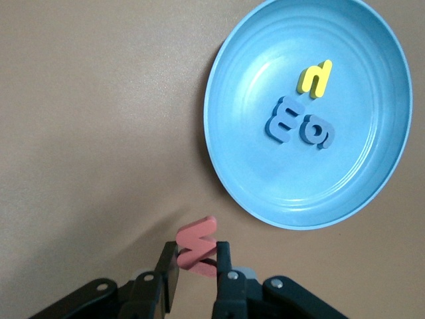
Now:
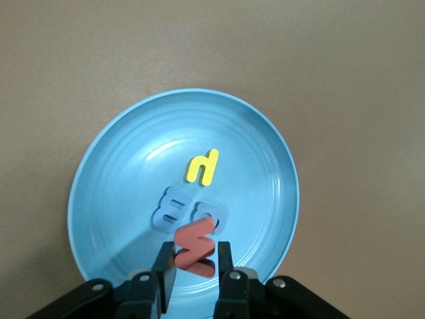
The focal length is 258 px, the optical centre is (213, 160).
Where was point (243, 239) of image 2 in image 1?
[349, 157]
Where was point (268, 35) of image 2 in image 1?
out of view
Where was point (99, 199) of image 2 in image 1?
[223, 102]
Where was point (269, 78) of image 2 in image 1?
out of view
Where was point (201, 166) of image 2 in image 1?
[315, 76]
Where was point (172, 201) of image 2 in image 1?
[287, 109]
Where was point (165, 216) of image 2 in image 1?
[280, 124]
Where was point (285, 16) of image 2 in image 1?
out of view
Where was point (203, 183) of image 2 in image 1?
[316, 94]
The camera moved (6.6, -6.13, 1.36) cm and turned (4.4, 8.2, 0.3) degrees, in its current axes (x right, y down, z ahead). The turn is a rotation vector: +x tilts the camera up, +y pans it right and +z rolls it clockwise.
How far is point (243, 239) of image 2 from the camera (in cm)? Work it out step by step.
Same point in image 1: (349, 157)
Lens distortion: small
Corrected for the turn = (349, 157) rotated by (-4.4, -8.2, -0.3) degrees = (305, 176)
Disparity in y = 176 − 239 = -63 px
Pixels from centre = 176 − 160 = 16 px
Depth = (focal length × move down − pixels from centre × move ahead) / disparity = (258 × (-6.13) − 16 × 1.36) / (-63) = (-1581.54 − 21.76) / (-63) = -1603.3 / (-63) = 25.4 cm
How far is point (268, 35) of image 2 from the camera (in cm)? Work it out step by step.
Same point in image 1: out of view, so can't triangulate
Depth ≈ 25.5 cm
